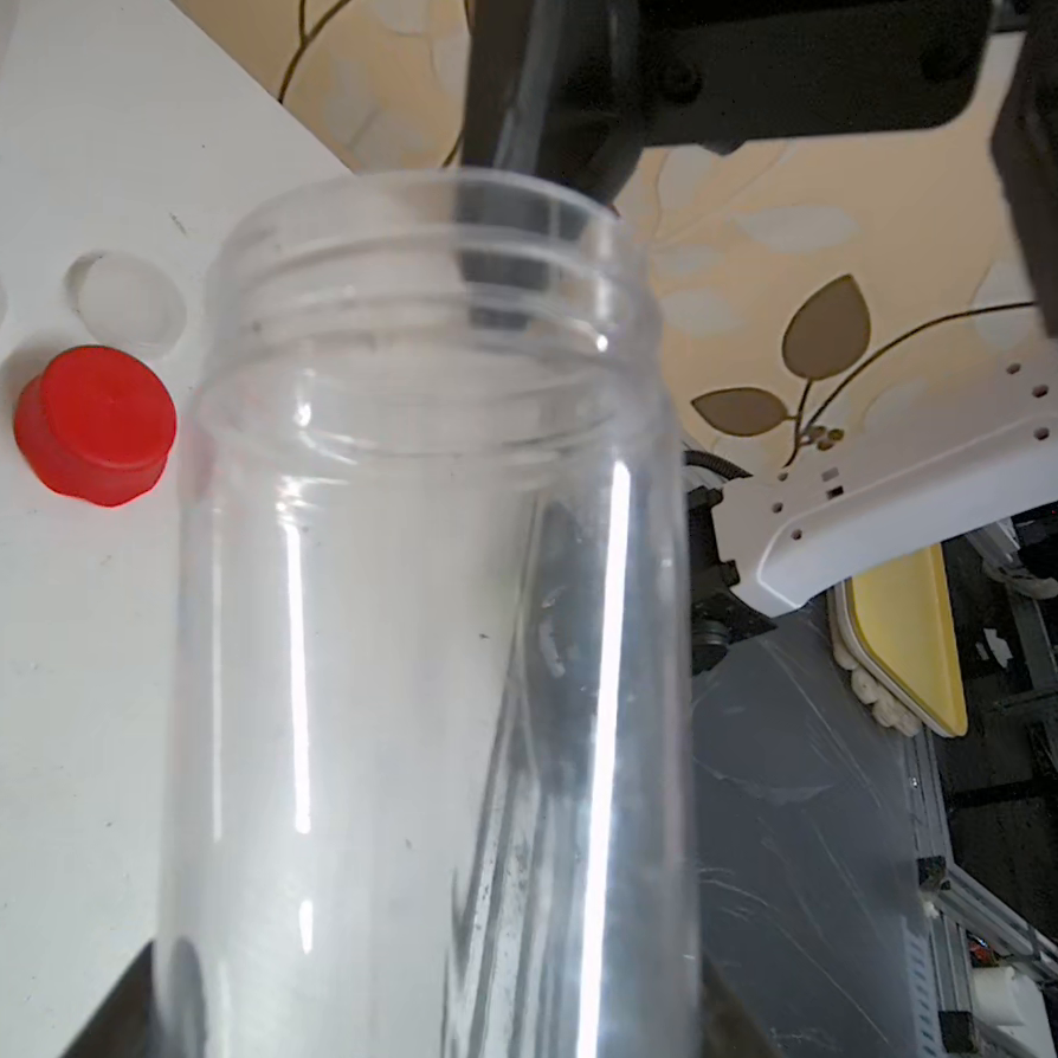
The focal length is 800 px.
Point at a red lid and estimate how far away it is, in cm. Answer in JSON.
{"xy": [91, 406], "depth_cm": 37.0}
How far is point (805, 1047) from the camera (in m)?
0.55
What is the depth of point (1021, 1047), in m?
0.69
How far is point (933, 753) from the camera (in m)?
0.87
